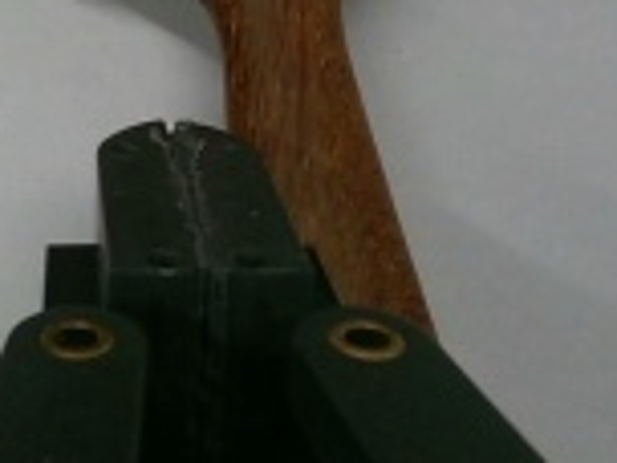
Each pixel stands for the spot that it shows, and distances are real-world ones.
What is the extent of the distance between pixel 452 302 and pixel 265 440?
52 millimetres

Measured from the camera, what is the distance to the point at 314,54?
105mm

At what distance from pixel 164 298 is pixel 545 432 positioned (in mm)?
65

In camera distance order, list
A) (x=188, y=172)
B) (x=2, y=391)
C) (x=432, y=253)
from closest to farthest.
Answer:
1. (x=2, y=391)
2. (x=188, y=172)
3. (x=432, y=253)

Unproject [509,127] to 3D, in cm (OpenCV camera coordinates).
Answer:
(2.8, -1.5, 13.6)

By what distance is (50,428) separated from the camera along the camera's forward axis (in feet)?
0.197

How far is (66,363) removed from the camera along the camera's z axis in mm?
67

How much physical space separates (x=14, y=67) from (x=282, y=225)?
66mm

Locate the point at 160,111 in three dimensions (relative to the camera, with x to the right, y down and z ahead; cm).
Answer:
(-2.2, -1.8, 12.9)

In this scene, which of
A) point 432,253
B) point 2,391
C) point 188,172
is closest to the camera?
point 2,391

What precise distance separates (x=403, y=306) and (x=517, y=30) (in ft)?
0.207

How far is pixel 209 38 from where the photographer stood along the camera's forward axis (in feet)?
0.436

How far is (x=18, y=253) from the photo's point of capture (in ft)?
0.395

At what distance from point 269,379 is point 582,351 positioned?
61mm

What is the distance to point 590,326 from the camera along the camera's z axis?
129mm

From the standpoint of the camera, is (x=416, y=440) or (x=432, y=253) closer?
(x=416, y=440)

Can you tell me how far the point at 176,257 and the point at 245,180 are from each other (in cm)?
1.6

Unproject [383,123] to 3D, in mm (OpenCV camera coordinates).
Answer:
(10, -16, 134)

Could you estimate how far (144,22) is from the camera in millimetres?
134

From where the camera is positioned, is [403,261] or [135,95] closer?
[403,261]

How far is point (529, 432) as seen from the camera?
4.86 inches

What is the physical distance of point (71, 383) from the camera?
0.213ft

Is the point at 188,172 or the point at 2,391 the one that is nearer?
the point at 2,391
